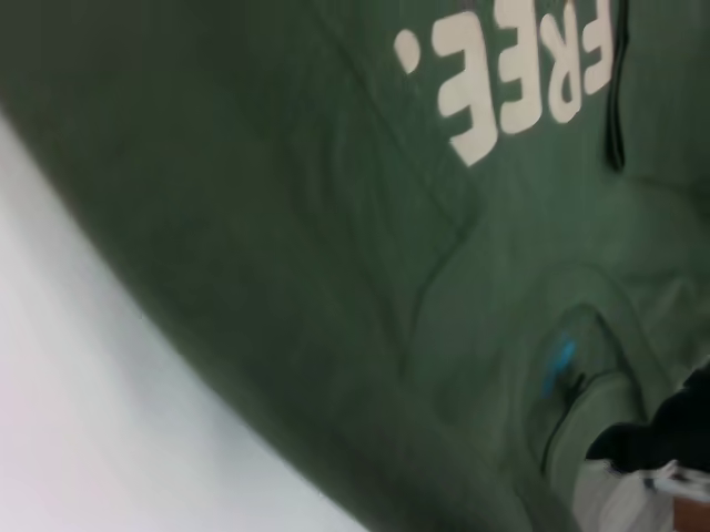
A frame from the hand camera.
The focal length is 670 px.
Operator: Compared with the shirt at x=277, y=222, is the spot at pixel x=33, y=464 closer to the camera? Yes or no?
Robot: yes
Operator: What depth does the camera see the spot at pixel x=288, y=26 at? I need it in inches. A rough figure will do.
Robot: 7 inches
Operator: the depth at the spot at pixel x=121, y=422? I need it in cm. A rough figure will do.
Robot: 17 centimetres
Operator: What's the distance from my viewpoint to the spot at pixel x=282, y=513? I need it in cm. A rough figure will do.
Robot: 21 centimetres
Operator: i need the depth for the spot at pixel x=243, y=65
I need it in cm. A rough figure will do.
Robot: 18 centimetres
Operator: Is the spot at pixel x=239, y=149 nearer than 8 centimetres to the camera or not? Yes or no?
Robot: no
